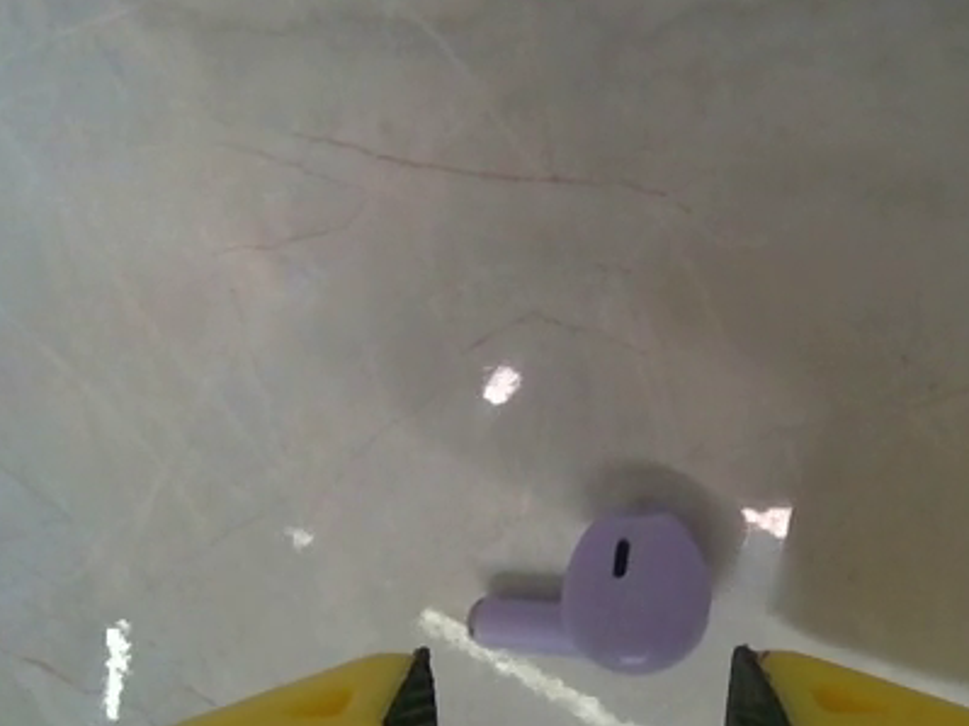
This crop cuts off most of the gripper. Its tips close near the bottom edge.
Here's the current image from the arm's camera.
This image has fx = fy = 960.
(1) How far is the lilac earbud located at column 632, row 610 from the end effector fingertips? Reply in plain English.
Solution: The straight-line distance between the gripper tips and the lilac earbud located at column 632, row 610 is 0.5 inches.
